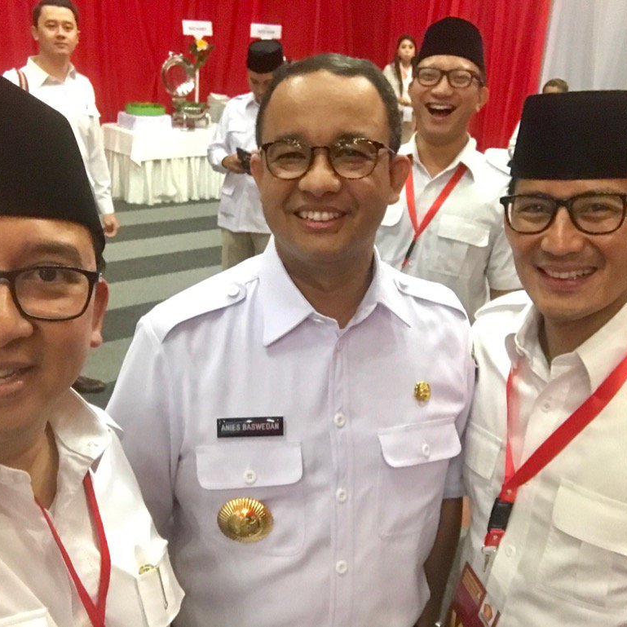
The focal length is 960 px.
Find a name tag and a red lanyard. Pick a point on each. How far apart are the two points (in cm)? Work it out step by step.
Name tag: at (251, 426), depth ≈ 105.7 cm
Red lanyard: at (562, 429), depth ≈ 103.7 cm
Difference in the image plane ≈ 33.5 cm
Depth difference = 105.7 - 103.7 = 2.0 cm
Total distance = √(difference in the image plane² + depth difference²) = √(33.5² + 2.0²) = 33.6 cm
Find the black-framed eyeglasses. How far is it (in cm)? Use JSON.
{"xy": [577, 208], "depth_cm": 102.0}
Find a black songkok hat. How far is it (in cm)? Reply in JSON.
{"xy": [593, 136], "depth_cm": 100.9}
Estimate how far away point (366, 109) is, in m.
1.029
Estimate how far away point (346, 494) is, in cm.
105.3
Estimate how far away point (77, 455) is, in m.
0.905
